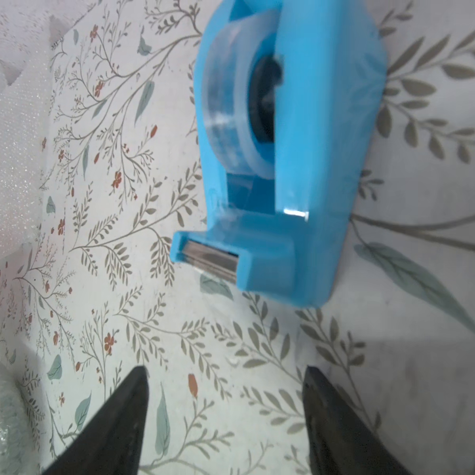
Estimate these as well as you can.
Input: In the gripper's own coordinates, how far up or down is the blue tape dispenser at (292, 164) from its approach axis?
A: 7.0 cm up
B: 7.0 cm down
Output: A
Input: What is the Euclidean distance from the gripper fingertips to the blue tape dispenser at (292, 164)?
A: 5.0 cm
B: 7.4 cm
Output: B
